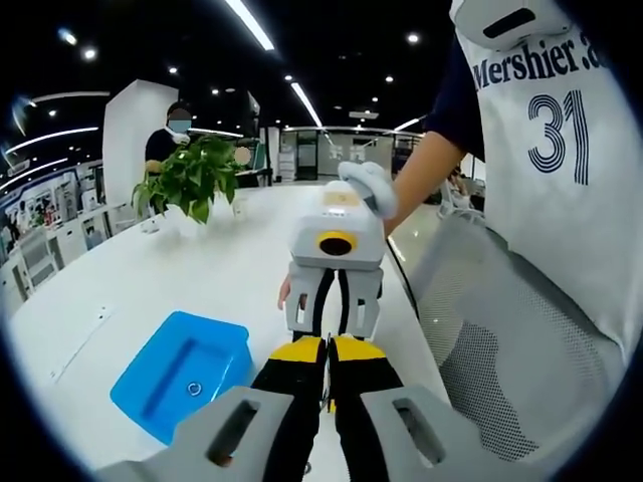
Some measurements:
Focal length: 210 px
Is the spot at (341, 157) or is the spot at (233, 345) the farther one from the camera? The spot at (341, 157).
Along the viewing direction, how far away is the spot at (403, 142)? 493.4cm.
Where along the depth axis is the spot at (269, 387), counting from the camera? 6.3cm.
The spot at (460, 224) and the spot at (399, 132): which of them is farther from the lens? The spot at (399, 132).
